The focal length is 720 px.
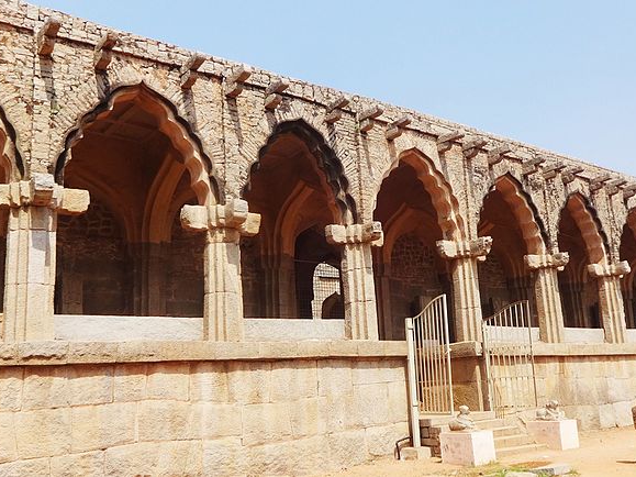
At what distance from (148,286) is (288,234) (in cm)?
321

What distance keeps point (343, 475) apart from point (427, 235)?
9415 millimetres

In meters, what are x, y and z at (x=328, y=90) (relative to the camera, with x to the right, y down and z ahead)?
(0.17, -2.27, 11.10)

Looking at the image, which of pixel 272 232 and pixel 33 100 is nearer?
pixel 33 100

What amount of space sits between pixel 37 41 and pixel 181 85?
1.80 meters

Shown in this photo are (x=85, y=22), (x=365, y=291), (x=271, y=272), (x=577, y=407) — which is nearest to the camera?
(x=85, y=22)

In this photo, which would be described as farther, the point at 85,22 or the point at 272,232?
the point at 272,232

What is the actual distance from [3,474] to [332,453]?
12.9 feet

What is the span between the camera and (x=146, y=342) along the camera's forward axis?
26.2 ft

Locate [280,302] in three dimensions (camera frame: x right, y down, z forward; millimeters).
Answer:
(-740, 1280, 14466)

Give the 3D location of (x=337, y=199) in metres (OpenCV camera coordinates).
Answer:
(0.30, -0.59, 10.87)

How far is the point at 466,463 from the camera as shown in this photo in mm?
8627

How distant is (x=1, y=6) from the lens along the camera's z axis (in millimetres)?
8385

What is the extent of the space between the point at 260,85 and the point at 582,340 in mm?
7865

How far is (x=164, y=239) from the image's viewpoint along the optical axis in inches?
524

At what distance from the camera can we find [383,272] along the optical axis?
16.4 metres

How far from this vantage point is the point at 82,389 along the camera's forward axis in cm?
758

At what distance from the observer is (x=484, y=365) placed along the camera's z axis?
35.9 ft

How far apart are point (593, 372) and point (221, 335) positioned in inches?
298

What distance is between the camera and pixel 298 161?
45.5ft

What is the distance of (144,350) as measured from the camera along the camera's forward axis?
7.94m

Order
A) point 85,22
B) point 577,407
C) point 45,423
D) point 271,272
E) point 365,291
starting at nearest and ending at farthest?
1. point 45,423
2. point 85,22
3. point 365,291
4. point 577,407
5. point 271,272

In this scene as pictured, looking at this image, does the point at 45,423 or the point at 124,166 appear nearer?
the point at 45,423
